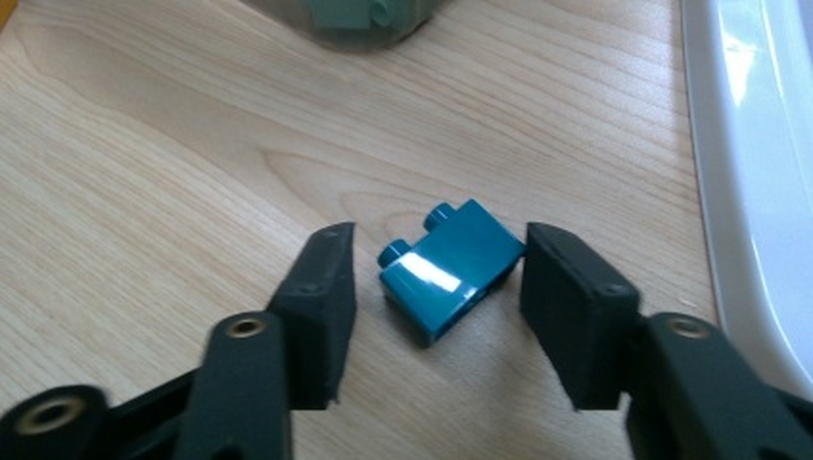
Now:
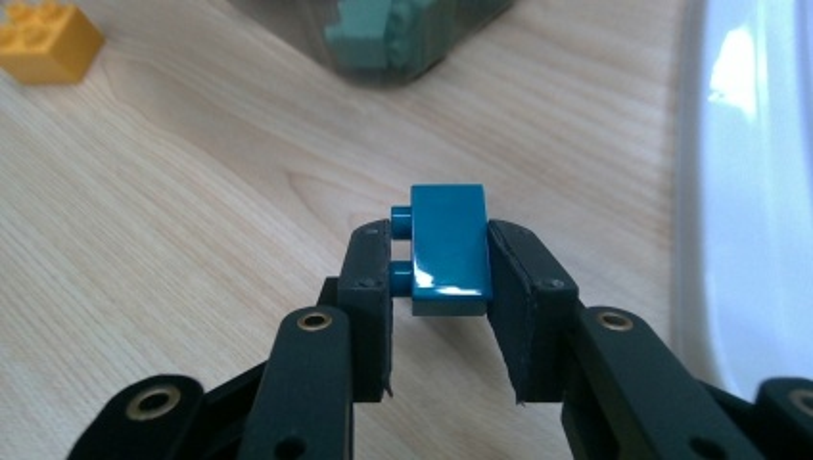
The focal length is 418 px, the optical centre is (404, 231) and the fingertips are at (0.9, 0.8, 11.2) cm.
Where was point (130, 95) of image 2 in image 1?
[55, 67]
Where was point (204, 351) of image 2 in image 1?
[176, 368]
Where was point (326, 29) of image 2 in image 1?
out of view
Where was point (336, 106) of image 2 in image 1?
[312, 73]
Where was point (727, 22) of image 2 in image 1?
out of view
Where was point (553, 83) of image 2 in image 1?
[552, 43]
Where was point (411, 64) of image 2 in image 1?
[397, 24]
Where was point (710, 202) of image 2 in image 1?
[740, 164]
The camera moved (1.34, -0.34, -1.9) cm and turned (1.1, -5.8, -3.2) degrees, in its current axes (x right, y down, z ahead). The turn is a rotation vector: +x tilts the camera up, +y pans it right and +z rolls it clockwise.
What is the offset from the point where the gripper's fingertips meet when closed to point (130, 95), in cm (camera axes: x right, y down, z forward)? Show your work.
In image 1: (55, 67)
Lens distortion: small
With the camera's turn undone = (55, 67) rotated by (-1.1, 5.8, 3.2) degrees = (132, 71)
Parallax in y = 71 − 95 = -24 px
Pixels from centre = 71 − 231 = -160 px
Depth = (focal length × move down − pixels from centre × move ahead) / parallax = (418 × (-0.34) − (-160) × (-1.9)) / (-24) = (-142.12 − 304) / (-24) = -446.12 / (-24) = 18.6 cm
Right of the camera ≈ -12.4 cm
Down from the camera ≈ -6.1 cm
From the fingertips = (right, down, depth) − fingertips = (-12.4, -6.1, 18.6) − (0.9, 0.8, 11.2) = (-13.3, -6.9, 7.4) cm
If I closed now, would that point be between the fingertips? no
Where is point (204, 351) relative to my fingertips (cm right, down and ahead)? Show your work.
In image 1: (176, 368)
Lens distortion: small
With the camera's turn undone = (176, 368) rotated by (-1.1, 5.8, 3.2) degrees = (220, 359)
Parallax in x = 220 − 204 = 16 px
Pixels from centre = 220 − 404 = -184 px
Depth = (focal length × move right − pixels from centre × move ahead) / parallax = (418 × 1.34 − (-184) × (-1.9)) / 16 = (560.12 − 349.6) / 16 = 210.52 / 16 = 13.2 cm
Right of the camera = (x − centre x) × depth / focal length = (204 − 404) × 13.2 / 418 = -6.3 cm
Down from the camera = (y − centre y) × depth / focal length = (351 − 231) × 13.2 / 418 = 3.8 cm
From the fingertips = (right, down, depth) − fingertips = (-6.3, 3.8, 13.2) − (0.9, 0.8, 11.2) = (-7.2, 3.0, 2.0) cm
If I closed now, would that point be between the fingertips? no
